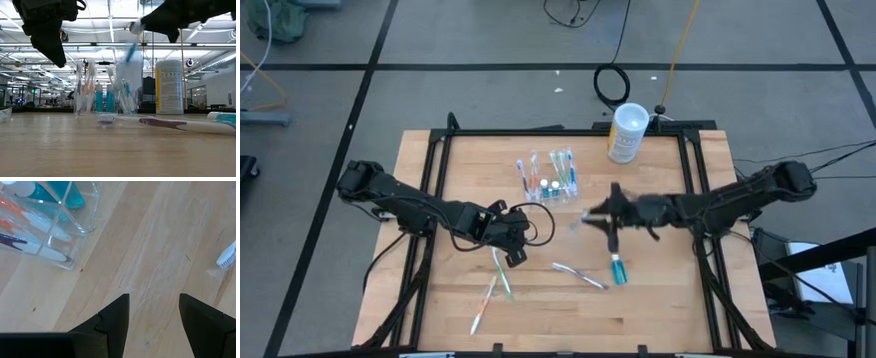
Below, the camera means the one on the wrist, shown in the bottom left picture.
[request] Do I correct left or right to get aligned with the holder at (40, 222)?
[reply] Left, that's it.
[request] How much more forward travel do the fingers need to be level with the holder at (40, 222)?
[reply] Around 3.7 inches forward.
